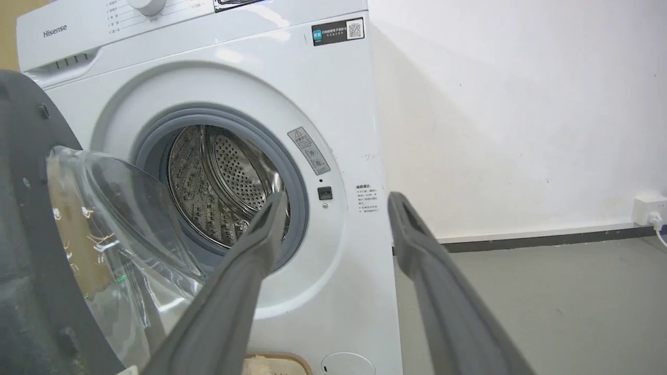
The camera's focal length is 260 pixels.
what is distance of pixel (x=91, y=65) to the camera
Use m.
It's roughly 0.395 m from the lens.
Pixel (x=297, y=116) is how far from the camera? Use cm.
The depth is 38.1 cm.
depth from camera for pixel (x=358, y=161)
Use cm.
Around 37.4 cm.
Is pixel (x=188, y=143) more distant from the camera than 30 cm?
Yes
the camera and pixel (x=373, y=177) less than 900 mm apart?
Yes
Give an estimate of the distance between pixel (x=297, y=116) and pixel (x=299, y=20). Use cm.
My estimate is 12.5 cm.
